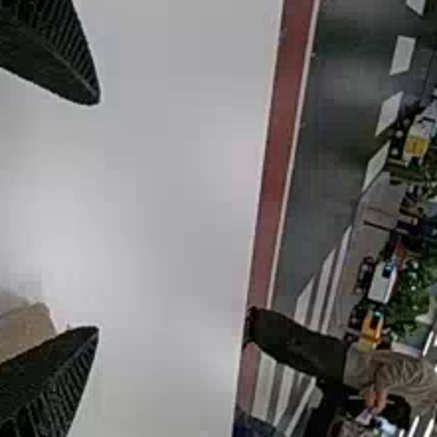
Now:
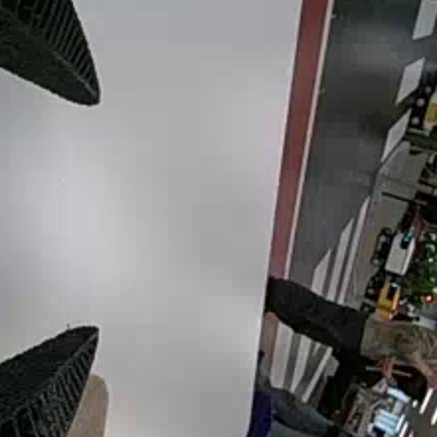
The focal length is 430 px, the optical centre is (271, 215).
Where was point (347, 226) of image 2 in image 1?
[329, 255]
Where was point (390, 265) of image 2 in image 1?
[373, 294]
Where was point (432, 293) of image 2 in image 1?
[414, 321]
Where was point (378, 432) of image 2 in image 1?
out of view
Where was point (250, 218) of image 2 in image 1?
[228, 251]
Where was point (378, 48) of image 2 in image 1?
[357, 83]
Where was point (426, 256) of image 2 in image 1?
[408, 284]
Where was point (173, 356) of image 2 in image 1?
[153, 383]
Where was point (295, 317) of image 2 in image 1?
[278, 347]
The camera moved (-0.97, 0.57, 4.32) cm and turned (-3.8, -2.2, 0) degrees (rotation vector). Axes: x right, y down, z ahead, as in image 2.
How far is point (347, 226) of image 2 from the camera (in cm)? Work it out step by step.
Same point in image 1: (329, 255)
Lens distortion: small
Corrected for the turn = (329, 255) rotated by (3.8, 2.2, 0) degrees = (346, 227)
Disparity in x = 346 - 347 = -1 px, too small to triangulate
Estimated depth ≈ 552.3 cm
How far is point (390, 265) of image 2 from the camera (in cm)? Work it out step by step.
Same point in image 1: (373, 294)
Lens distortion: small
Corrected for the turn = (373, 294) rotated by (3.8, 2.2, 0) degrees = (390, 265)
Disparity in x = 390 - 390 = 0 px, too small to triangulate
Estimated depth ≈ 799.1 cm
